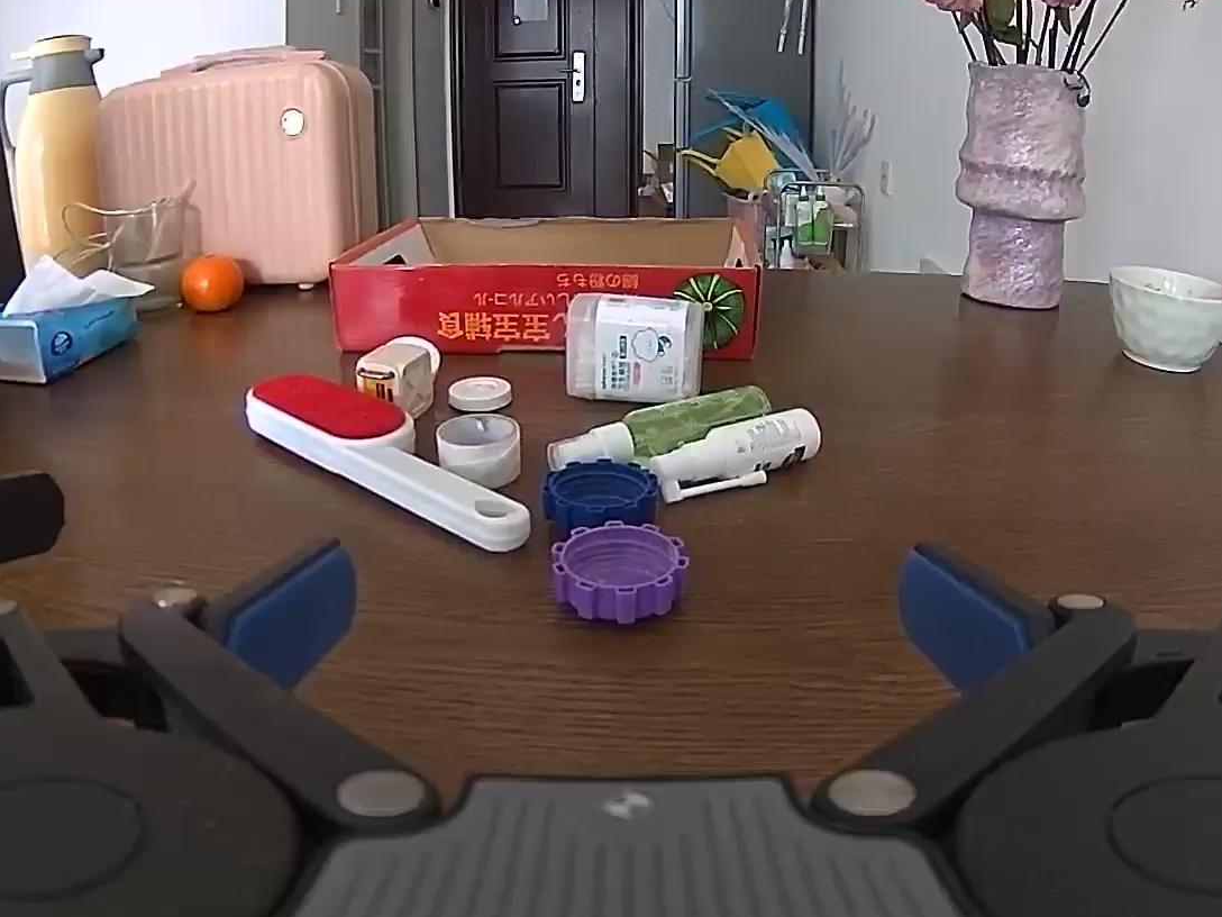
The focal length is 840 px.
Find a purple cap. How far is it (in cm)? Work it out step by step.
Location: (618, 571)
Edges: (552, 562), (685, 582)
Apparent size = sqrt((685 - 552)^2 + (582 - 562)^2) = 134 px
Actual size ≈ 5.3 cm
Distance = focal length * actual size / apparent size = 840 * 5.3 / 134 = 33.2 cm
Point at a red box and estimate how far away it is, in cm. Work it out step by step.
Location: (481, 287)
Edges: (330, 280), (758, 289)
Apparent size = sqrt((758 - 330)^2 + (289 - 280)^2) = 428 px
Actual size ≈ 32.1 cm
Distance = focal length * actual size / apparent size = 840 * 32.1 / 428 = 63.0 cm
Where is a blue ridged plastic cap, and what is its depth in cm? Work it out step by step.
Location: (581, 495)
Edges: (542, 506), (658, 485)
Apparent size = sqrt((658 - 542)^2 + (506 - 485)^2) = 118 px
Actual size ≈ 5.4 cm
Distance = focal length * actual size / apparent size = 840 * 5.4 / 118 = 38.4 cm
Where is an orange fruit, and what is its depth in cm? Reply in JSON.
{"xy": [212, 282], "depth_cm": 73.6}
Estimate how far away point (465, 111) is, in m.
4.908
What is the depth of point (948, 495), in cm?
41.3
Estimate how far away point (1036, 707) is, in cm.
6.5
